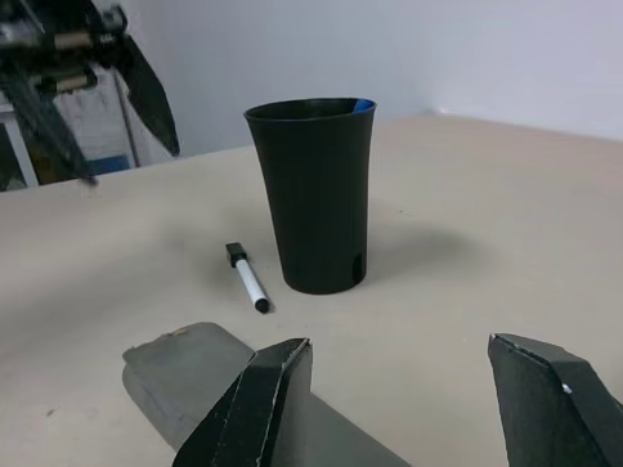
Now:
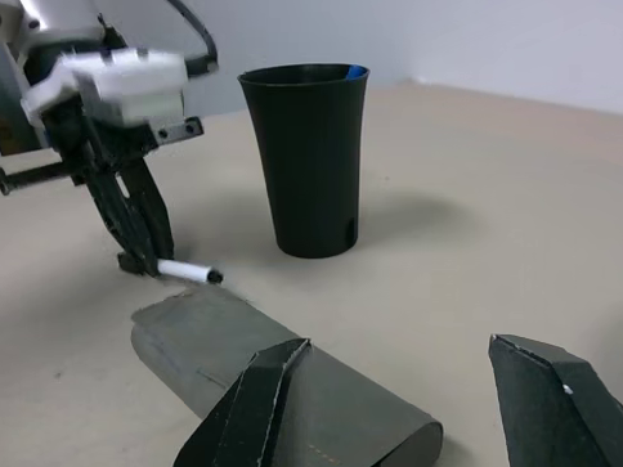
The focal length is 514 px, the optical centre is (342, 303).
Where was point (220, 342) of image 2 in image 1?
[210, 386]
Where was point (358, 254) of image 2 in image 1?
[365, 290]
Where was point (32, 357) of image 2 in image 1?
[26, 393]
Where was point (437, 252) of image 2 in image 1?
[447, 289]
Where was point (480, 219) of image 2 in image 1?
[494, 254]
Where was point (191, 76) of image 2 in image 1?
moved
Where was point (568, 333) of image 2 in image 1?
hidden
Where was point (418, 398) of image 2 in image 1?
[418, 450]
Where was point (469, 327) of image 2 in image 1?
[476, 371]
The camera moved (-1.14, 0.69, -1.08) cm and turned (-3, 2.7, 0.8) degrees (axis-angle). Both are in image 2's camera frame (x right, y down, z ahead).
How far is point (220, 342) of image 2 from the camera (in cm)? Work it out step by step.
Match in image 1: (210, 386)
Lens distortion: small
Without the rotation = (210, 386) rotated by (3, -2.7, -0.8) degrees = (186, 362)
Disparity in x = 186 - 220 = -34 px
Pixels from centre = 186 - 342 = -156 px
Depth = (focal length · move right - pixels from centre · move ahead) / disparity = (514 · (-1.14) - (-156) · (-1.08)) / (-34) = (-585.96 - 168.48) / (-34) = -754.44 / (-34) = 22.2 cm
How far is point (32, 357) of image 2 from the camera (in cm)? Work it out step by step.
Match in image 1: (26, 393)
Lens distortion: small
Without the rotation = (26, 393) rotated by (3, -2.7, -0.8) degrees = (-4, 372)
Disparity in x = -4 - 32 = -36 px
Pixels from centre = -4 - 342 = -346 px
Depth = (focal length · move right - pixels from centre · move ahead) / disparity = (514 · (-1.14) - (-346) · (-1.08)) / (-36) = (-585.96 - 373.68) / (-36) = -959.64 / (-36) = 26.7 cm
